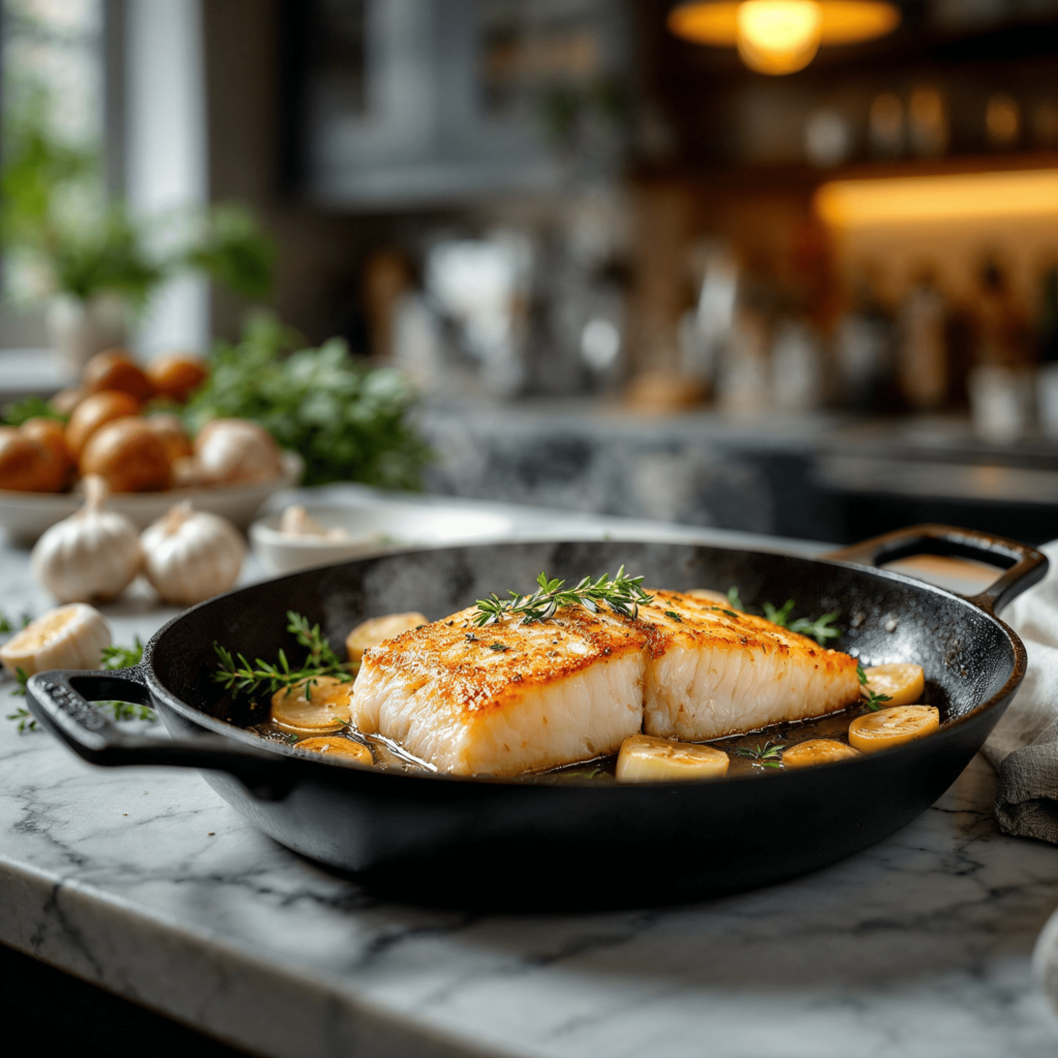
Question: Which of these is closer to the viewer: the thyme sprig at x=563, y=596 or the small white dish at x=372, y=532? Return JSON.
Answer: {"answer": "thyme sprig"}

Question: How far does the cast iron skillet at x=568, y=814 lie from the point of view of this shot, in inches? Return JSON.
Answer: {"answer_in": 19.8}

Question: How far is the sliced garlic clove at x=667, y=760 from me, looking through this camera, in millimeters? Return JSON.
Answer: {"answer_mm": 572}

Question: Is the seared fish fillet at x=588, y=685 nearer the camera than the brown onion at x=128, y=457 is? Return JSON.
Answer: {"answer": true}

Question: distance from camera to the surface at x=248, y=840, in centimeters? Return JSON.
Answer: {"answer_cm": 58.3}

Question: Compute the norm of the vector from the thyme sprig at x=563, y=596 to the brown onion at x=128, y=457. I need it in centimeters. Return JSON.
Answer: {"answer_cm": 41.0}

